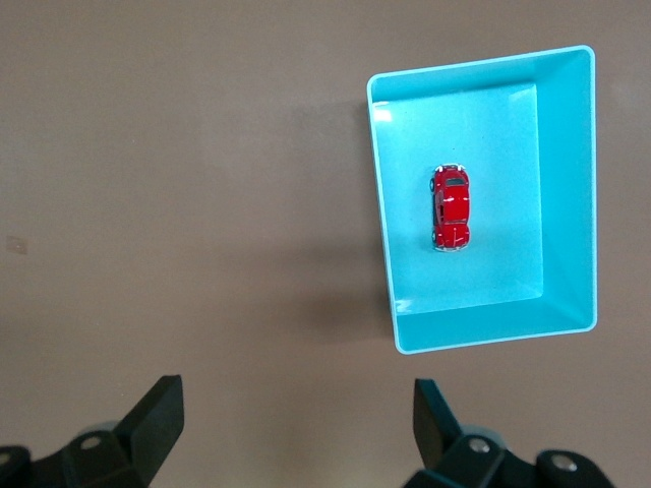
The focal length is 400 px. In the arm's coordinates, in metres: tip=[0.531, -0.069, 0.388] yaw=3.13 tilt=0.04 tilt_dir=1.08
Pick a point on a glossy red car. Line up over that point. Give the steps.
Glossy red car: pixel (449, 185)
Where the gripper would land: (322, 247)
Gap right in the image ~ 0.161 m
Gap up in the image ~ 0.083 m
Image right, in the arm's axes = (cos(yaw), sin(yaw)) = (cos(3.13), sin(3.13)) = (-1.000, 0.012)
Image up, in the arm's axes = (-sin(yaw), cos(yaw)) = (-0.012, -1.000)
Move = gap right * image right + gap up * image up = 0.161 * (-1.000, 0.012) + 0.083 * (-0.012, -1.000) = (-0.162, -0.081) m
Goal = tip + move = (0.531, -0.069) + (-0.162, -0.081) = (0.369, -0.150) m
Length of the move = sqrt((-0.162)**2 + (-0.081)**2) = 0.181 m
Lined up already (within 0.02 m)? 0.181 >= 0.02, so no
